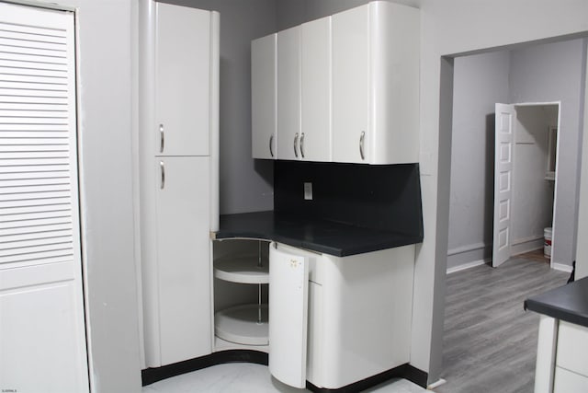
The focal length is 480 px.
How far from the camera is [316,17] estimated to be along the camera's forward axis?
3.38m

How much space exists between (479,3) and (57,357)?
8.73 ft

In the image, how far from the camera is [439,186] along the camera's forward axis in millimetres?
2658

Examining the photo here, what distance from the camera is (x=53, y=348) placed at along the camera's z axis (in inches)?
89.7

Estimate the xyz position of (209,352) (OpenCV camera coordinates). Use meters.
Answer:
(-0.52, 0.97, 3.02)

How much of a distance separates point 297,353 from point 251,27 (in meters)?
2.35

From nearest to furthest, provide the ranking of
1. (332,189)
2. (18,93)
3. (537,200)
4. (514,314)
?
(18,93) → (332,189) → (514,314) → (537,200)

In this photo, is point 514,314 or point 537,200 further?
point 537,200

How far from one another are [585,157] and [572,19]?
581 millimetres

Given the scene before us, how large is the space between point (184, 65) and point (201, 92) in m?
0.18

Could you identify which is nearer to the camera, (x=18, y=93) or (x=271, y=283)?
(x=18, y=93)

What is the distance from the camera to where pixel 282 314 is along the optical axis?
103 inches

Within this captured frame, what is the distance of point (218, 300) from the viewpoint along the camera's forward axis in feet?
11.5

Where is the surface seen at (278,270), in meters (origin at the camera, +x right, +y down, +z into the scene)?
(-0.08, 0.40, 2.61)

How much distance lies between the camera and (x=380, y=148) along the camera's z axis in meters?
2.53

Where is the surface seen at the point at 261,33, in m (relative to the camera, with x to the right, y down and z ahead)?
(-0.25, -1.23, 3.65)

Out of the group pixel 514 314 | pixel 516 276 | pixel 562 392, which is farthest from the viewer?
pixel 516 276

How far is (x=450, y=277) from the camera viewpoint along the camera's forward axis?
4977 mm

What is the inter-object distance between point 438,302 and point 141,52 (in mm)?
2161

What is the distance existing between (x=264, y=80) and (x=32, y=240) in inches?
70.6

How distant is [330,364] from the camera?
251cm

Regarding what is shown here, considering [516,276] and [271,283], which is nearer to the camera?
[271,283]

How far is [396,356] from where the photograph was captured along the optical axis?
2801mm
